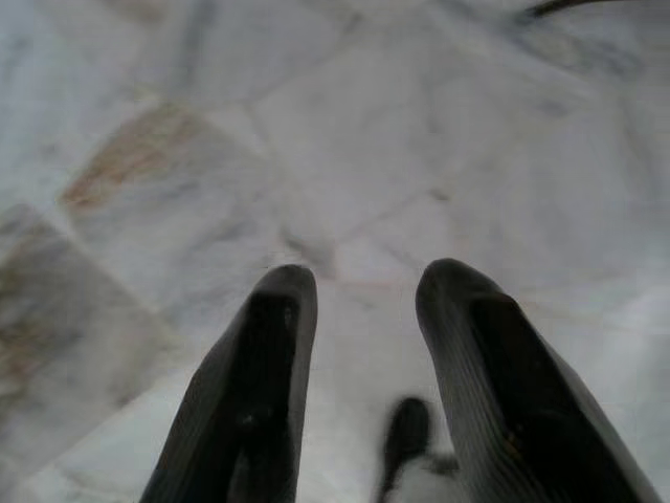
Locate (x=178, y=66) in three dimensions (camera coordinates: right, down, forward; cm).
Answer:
(-32.2, -37.6, 85.2)

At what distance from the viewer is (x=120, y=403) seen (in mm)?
755

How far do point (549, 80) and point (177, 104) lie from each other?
728 millimetres

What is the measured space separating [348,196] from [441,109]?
0.250 metres

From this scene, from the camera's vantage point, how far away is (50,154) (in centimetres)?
83.7

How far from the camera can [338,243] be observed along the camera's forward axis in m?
0.756

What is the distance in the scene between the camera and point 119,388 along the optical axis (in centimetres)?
76.2

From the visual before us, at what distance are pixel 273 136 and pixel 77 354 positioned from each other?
1.798 ft

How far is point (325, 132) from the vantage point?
809 mm

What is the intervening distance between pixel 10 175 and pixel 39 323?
0.980 ft

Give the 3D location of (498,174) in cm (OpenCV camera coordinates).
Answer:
(30.0, -14.7, 79.5)

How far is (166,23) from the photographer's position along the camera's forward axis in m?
0.874

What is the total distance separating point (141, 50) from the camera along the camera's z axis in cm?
86.5

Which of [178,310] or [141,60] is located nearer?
[178,310]

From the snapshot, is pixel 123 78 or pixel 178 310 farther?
pixel 123 78

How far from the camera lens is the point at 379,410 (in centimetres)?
66.0

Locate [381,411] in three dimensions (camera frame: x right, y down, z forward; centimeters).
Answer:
(6.7, 24.5, 66.0)

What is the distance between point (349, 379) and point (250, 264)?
26.2 cm

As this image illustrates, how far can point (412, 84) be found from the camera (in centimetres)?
82.2

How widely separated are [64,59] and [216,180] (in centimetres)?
43.4
